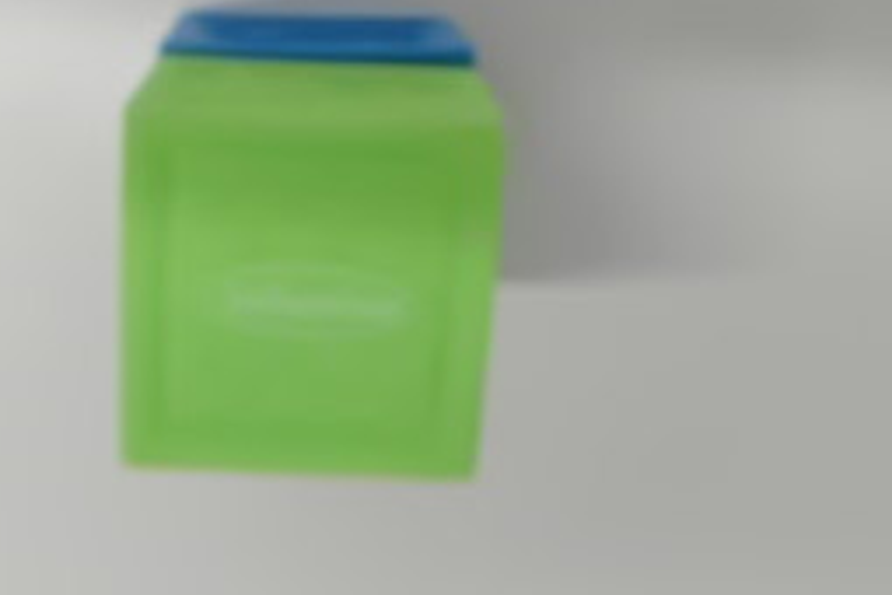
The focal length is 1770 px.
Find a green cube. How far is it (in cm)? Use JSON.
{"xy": [316, 159], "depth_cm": 25.0}
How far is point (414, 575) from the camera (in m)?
0.381
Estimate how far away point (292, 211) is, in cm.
25.2
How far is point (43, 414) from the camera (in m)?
0.371
